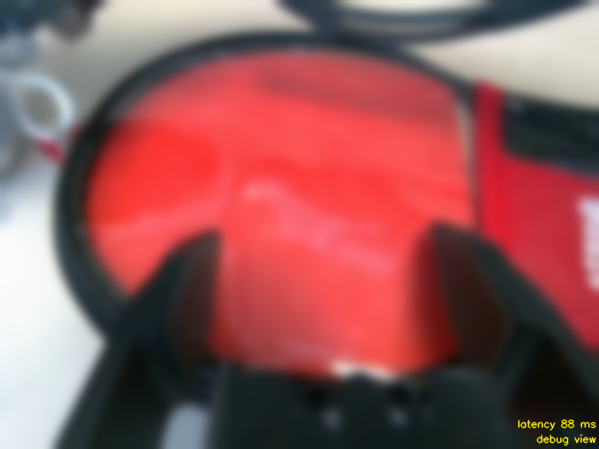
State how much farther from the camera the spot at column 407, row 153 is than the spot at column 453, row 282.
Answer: Around 0.051 m.
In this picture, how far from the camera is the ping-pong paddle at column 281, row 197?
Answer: Around 0.137 m.
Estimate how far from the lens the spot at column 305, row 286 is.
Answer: Around 0.120 m.
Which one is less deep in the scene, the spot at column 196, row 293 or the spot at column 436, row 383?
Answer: The spot at column 436, row 383.
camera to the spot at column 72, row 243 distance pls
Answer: Around 0.123 m.
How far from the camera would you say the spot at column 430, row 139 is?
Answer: Around 0.157 m.
